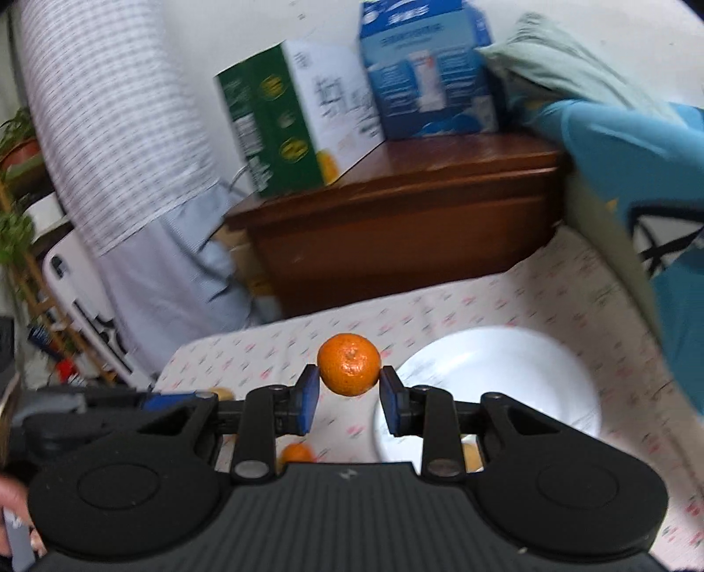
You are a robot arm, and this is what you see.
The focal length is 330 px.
Identify the one closer to the camera: the surface at [189, 211] or the surface at [371, 29].
=> The closer one is the surface at [371, 29].
Tell me the distance between the plate at [506, 374] and the orange mandarin at [349, 369]. Roughly is fine.
=> I get 0.23 m.
Estimate the camera's range to the surface at [409, 163]. Roughly is fine.
=> Depth: 0.41 m.
Depth-wise, the plate at [506, 374] or the orange mandarin at [349, 369]: which comes first?
=> The orange mandarin is nearer the lens.
Let me know the depth of the surface at [115, 141]. Roughly is fine.
=> It's about 0.48 m away.
In the actual world, the surface at [409, 163] is how far from the surface at [189, 211]? Roughly is fine.
=> It comes to 0.48 m.
From the camera's viewpoint, is the surface at [247, 96] closer in than the surface at [575, 329]?
=> No.
depth of the surface at [490, 328]
Roughly is fine.
=> Roughly 0.34 m.
